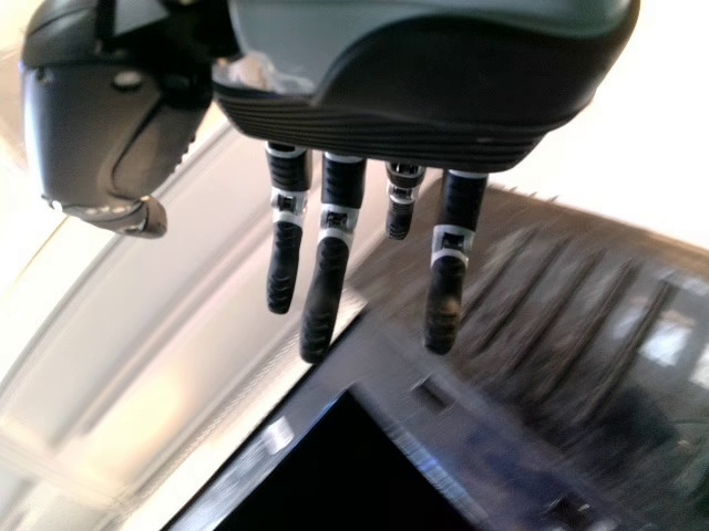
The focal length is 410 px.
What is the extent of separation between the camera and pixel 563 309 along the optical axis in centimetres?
15.6

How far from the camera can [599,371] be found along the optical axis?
13.5cm

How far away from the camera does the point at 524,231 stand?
0.623ft

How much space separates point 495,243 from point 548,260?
3.1 centimetres

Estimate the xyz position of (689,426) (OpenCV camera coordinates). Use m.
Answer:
(0.097, 0.053, 0.105)

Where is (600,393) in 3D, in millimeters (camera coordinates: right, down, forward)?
(76, 47, 131)

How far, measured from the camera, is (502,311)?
17.3cm

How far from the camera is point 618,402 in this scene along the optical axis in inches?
4.93

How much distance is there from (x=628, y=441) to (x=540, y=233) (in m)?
0.10

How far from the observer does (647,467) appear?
0.346 ft

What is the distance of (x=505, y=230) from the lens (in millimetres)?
197

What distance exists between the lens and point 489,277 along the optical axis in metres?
0.19

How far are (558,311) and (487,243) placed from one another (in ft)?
0.18

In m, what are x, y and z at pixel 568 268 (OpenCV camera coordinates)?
(0.077, 0.004, 0.165)

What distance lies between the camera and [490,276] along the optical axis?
0.19m

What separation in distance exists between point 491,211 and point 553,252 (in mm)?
46

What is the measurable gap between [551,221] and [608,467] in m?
0.11
